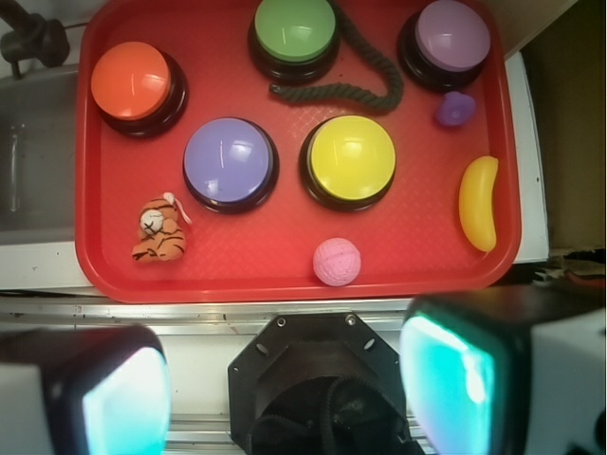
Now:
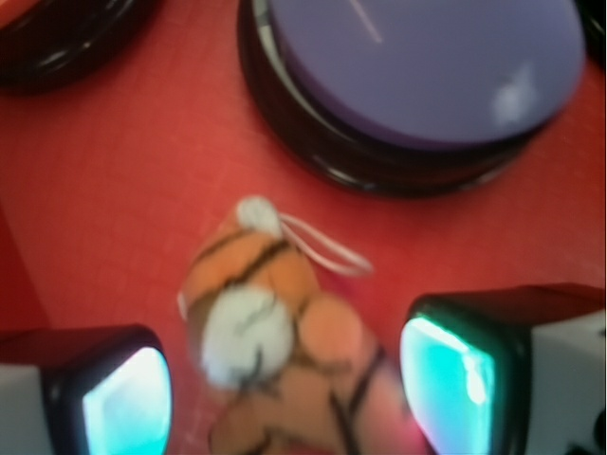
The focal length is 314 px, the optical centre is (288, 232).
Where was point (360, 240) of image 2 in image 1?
[200, 218]
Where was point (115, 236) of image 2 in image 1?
[131, 187]
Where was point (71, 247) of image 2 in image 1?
[116, 184]
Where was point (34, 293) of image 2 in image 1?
[97, 192]
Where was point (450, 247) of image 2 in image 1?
[224, 232]
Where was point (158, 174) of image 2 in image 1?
[152, 175]
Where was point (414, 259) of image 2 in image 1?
[213, 230]
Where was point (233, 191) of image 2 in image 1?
[171, 189]
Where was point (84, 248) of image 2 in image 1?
[120, 186]
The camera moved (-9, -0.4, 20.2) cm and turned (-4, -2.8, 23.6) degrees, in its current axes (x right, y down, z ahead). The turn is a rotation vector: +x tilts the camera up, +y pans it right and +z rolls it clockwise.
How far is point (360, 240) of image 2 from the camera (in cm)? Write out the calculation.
Match in image 1: (200, 218)
Lens distortion: small
Corrected for the turn = (200, 218) rotated by (4, 2.8, -23.6) degrees = (213, 230)
Parallax in x = 213 - 360 = -147 px
Pixels from centre = 213 - 288 = -75 px
Depth = (focal length × move right - pixels from centre × move ahead) / parallax = (314 × (-9) - (-75) × 20.2) / (-147) = (-2826 - (-1515)) / (-147) = -1311 / (-147) = 8.9 cm
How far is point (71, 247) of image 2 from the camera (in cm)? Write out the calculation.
Match in image 1: (116, 184)
Lens distortion: too large to triangulate
Depth by eye ≈ 9.2 cm
